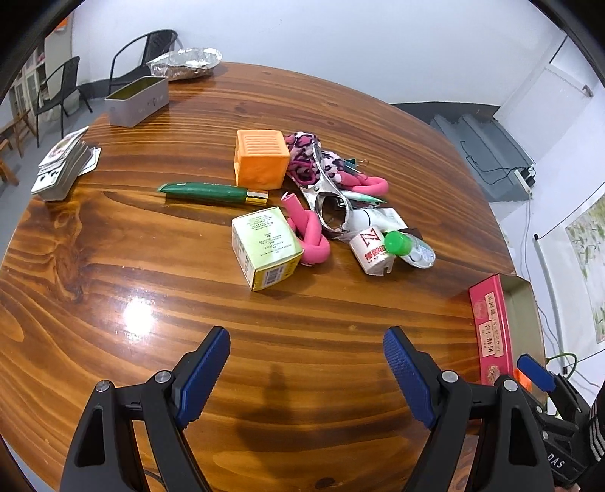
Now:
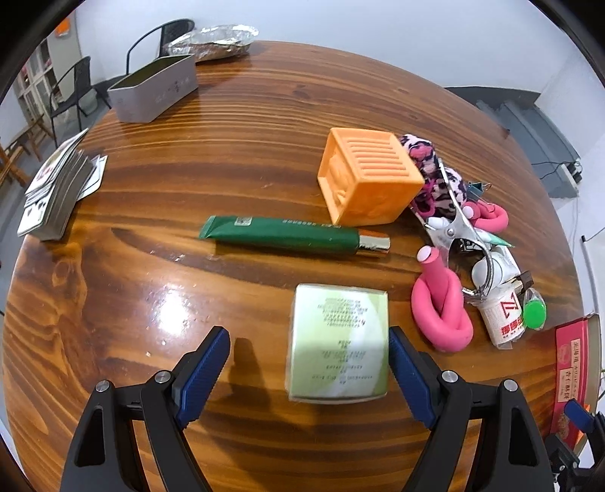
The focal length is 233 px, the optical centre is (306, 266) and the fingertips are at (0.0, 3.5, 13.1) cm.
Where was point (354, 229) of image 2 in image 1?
[245, 188]
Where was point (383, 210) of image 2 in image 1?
[268, 177]
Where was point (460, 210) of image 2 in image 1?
[324, 174]
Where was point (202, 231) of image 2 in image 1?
[158, 189]
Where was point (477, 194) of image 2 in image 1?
[352, 168]
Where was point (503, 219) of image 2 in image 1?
[381, 185]
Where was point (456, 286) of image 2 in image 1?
[314, 219]
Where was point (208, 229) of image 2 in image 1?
[162, 188]
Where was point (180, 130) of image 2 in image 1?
[153, 134]
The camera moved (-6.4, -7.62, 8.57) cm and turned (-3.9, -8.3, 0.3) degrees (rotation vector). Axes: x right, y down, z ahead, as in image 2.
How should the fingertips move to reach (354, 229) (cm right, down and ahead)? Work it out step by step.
Same point in image 1: (245, 188)
Lens distortion: too large to triangulate
Estimated depth ≈ 15.1 cm
Right of the camera = (x − centre x) × depth ÷ focal length = (354 − 306) × 15.1 ÷ 233 = 3.1 cm
Down from the camera = (y − centre y) × depth ÷ focal length = (229 − 266) × 15.1 ÷ 233 = -2.4 cm
From the fingertips = (right, down, depth) − fingertips = (3.1, -2.4, 15.1) − (0.0, 3.5, 13.1) = (3.1, -5.9, 2.0) cm
Would the fingertips close on that exact spot? no
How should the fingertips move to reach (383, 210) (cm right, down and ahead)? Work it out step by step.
Same point in image 1: (268, 177)
Lens distortion: too large to triangulate
Estimated depth ≈ 15.9 cm
Right of the camera ≈ 5.6 cm
Down from the camera ≈ -4.1 cm
From the fingertips = (right, down, depth) − fingertips = (5.6, -4.1, 15.9) − (0.0, 3.5, 13.1) = (5.6, -7.6, 2.8) cm
Would the fingertips close on that exact spot? no
